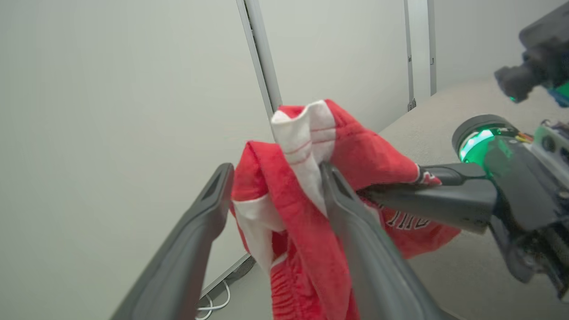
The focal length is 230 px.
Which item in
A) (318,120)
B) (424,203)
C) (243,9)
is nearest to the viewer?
(318,120)

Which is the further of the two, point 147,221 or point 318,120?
point 147,221

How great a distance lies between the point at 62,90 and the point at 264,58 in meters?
0.505

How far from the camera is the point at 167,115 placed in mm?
551

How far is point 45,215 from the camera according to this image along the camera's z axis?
430mm

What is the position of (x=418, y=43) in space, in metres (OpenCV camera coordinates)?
(0.753, -0.654, 1.225)

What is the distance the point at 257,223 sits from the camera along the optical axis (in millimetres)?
114

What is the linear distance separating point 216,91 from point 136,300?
24.80 inches

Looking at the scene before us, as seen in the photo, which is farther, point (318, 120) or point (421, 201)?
point (421, 201)

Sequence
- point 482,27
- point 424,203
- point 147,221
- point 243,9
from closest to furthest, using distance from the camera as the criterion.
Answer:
1. point 424,203
2. point 147,221
3. point 243,9
4. point 482,27

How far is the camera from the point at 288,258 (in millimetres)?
119

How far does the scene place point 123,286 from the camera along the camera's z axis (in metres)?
0.544

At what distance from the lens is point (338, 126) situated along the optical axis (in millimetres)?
107

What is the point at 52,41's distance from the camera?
39.2 centimetres

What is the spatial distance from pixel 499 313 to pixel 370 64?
1028mm

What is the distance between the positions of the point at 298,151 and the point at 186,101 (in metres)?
0.563

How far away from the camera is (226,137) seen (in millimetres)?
664

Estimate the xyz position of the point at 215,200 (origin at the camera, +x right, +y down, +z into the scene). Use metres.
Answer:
(-0.025, 0.015, 0.084)

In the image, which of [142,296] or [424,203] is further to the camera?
[424,203]

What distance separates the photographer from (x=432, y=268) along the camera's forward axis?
1.362 ft

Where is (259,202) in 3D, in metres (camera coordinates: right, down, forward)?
(-0.012, 0.020, 0.110)

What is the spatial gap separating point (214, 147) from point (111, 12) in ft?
1.238

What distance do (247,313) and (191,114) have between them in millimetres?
590
